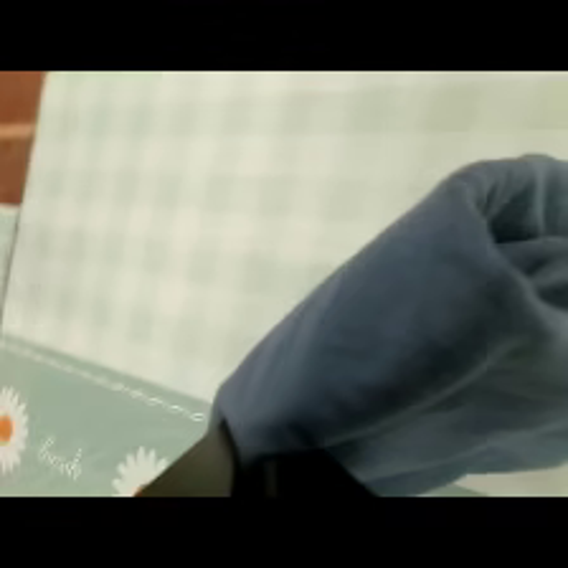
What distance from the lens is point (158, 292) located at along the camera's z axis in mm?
675

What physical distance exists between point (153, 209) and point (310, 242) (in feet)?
0.744

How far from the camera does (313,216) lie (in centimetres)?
54.5

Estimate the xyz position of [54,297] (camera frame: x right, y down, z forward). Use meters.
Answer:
(-0.267, -0.025, 0.808)

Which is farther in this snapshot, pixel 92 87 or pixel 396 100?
pixel 92 87

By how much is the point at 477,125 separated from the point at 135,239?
0.405 metres

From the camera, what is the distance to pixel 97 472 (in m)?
0.731

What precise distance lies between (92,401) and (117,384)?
5.5cm

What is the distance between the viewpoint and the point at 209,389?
2.037 feet

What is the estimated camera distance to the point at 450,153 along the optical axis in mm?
469

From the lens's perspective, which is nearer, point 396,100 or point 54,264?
point 396,100

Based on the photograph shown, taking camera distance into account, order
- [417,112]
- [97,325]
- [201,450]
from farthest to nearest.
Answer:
[97,325], [417,112], [201,450]

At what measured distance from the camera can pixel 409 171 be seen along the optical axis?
48.9cm

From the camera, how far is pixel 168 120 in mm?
679

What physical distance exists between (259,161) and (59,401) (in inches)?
17.06

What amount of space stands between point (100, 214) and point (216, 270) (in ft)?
0.720

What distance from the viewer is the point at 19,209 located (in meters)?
0.870

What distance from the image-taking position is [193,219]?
0.643 m

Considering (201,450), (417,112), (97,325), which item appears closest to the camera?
(201,450)

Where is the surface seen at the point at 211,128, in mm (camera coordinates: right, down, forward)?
(-38, -205, 635)

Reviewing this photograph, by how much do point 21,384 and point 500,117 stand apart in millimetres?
708

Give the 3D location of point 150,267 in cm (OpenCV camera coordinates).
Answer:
(-11.3, -5.7, 68.6)
